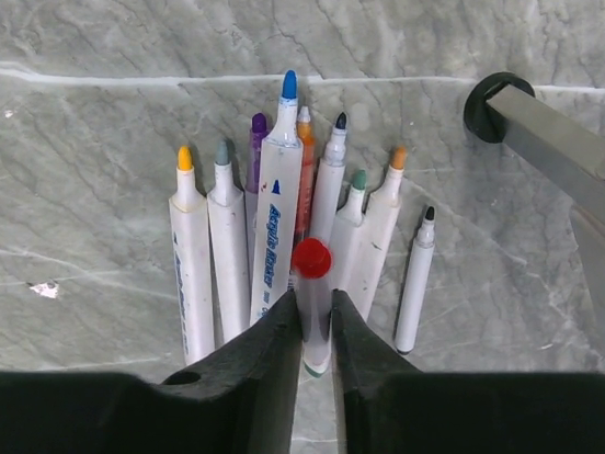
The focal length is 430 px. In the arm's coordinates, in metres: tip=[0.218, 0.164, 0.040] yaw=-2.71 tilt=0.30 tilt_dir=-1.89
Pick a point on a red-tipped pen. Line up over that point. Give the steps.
Red-tipped pen: at (312, 259)
Spot straight below the gripper: (314, 299)
Offset right in the picture ≈ -0.003 m
Offset up in the picture ≈ 0.039 m
Picture right, in the arm's axes = (cos(yaw), sin(yaw)) = (cos(-2.71), sin(-2.71)) = (-0.908, -0.418)
Picture up, in the arm's axes = (-sin(yaw), cos(yaw)) = (0.418, -0.908)
Move = offset right · picture right + offset up · picture up = -0.003 · (-0.908, -0.418) + 0.039 · (0.418, -0.908) = (0.019, -0.034) m
New position = tip + move = (0.218, 0.164) + (0.019, -0.034) = (0.237, 0.130) m
Distance to move = √(0.019² + (-0.034)²) = 0.039 m
Lined up before the move (within 0.02 m)? 0.039 ≥ 0.02, so no
